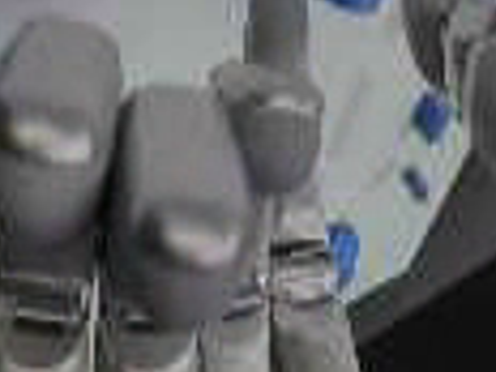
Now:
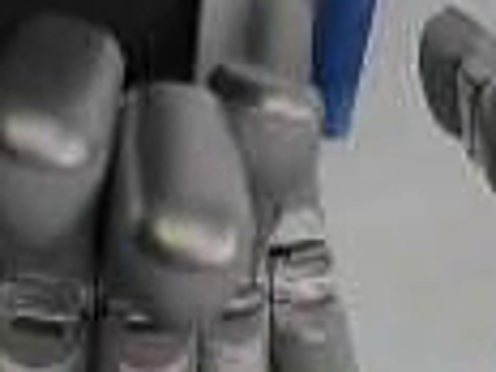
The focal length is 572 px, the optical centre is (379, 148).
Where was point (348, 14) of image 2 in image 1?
out of view
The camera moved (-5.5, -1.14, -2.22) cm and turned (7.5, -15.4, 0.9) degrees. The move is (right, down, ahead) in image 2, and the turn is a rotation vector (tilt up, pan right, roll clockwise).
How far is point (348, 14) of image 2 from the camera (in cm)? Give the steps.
In image 1: out of view, so can't triangulate
Depth ≈ 13.7 cm
